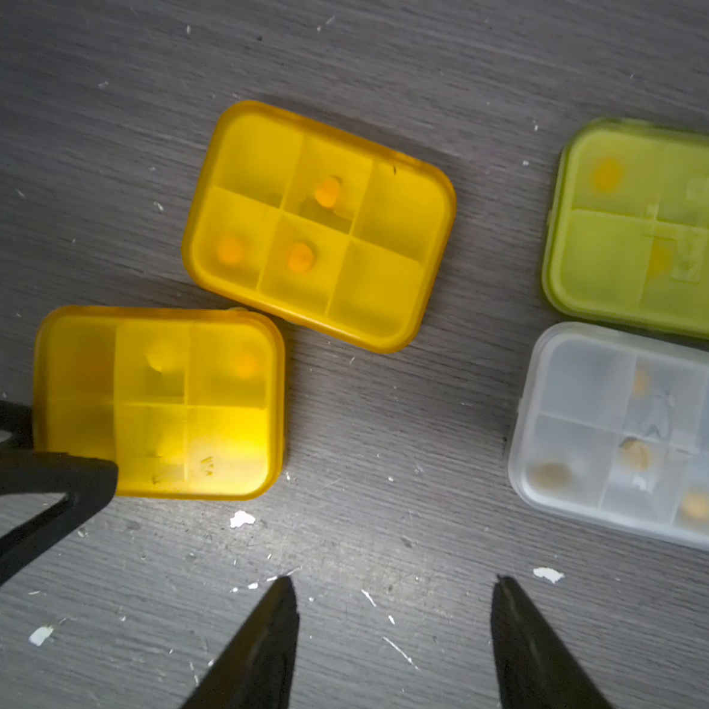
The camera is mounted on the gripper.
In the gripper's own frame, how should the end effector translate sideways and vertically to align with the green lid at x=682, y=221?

right by 0.098 meters / up by 0.065 meters

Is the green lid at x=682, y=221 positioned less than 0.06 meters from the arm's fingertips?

no

